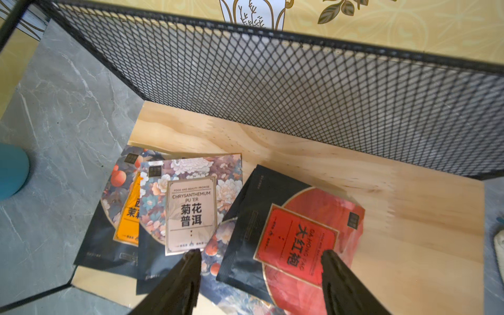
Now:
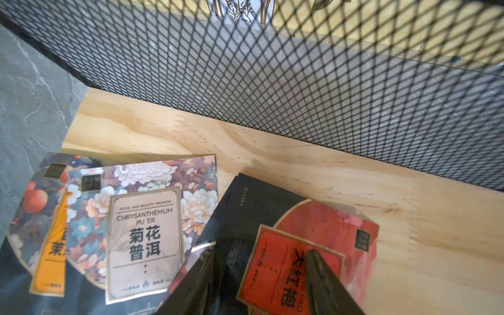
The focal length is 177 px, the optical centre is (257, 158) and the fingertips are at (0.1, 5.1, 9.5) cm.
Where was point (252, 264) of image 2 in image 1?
[265, 233]
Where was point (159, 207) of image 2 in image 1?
[201, 190]
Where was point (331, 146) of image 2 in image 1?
[331, 143]
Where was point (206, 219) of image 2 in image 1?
[233, 200]
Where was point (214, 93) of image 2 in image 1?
[233, 99]
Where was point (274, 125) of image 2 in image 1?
[283, 126]
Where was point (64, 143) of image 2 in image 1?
[130, 141]
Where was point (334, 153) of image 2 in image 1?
[328, 147]
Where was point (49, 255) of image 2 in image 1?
[126, 216]
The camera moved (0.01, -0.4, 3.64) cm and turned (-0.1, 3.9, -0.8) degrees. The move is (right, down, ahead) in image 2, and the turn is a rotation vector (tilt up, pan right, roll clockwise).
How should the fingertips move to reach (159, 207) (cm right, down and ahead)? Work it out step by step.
Match in image 1: (201, 190)
Lens distortion: small
Corrected for the turn = (201, 190) rotated by (0.1, -3.9, 0.8) degrees = (187, 190)
Disparity in x = 187 − 159 = 28 px
Pixels from centre = 187 − 257 = -70 px
Depth = (focal length × move right − pixels from centre × move ahead) ÷ disparity = (177 × 0.01 − (-70) × 3.64) ÷ 28 = (1.77 − (-254.8)) ÷ 28 = 256.57 ÷ 28 = 9.2 cm
Right of the camera = (x − centre x) × depth ÷ focal length = (159 − 257) × 9.2 ÷ 177 = -5.1 cm
Down from the camera = (y − centre y) × depth ÷ focal length = (207 − 158) × 9.2 ÷ 177 = 2.5 cm
Offset = (right, down, depth) − fingertips = (-5.1, 2.5, 9.2) − (0.1, 5.1, 9.5) = (-5.2, -2.6, -0.3) cm
Between the fingers? no
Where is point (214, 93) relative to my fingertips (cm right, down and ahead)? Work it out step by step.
Match in image 1: (233, 99)
Lens distortion: small
Corrected for the turn = (233, 99) rotated by (0.1, -3.9, 0.8) degrees = (221, 98)
Disparity in x = 221 − 214 = 7 px, too small to triangulate
Estimated depth ≈ 9.3 cm
Right of the camera ≈ -2.2 cm
Down from the camera ≈ -3.2 cm
Offset = (right, down, depth) − fingertips = (-2.2, -3.2, 9.3) − (0.1, 5.1, 9.5) = (-2.3, -8.3, -0.2) cm
Between the fingers? no
